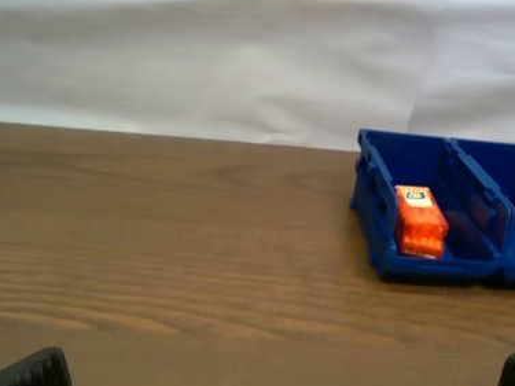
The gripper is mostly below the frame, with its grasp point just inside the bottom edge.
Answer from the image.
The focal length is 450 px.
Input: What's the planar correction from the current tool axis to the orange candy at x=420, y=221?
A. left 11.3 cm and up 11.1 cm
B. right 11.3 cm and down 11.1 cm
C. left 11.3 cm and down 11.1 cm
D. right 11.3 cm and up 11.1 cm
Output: B. right 11.3 cm and down 11.1 cm
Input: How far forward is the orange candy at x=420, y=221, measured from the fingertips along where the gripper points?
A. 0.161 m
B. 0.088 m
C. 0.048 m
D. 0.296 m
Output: D. 0.296 m
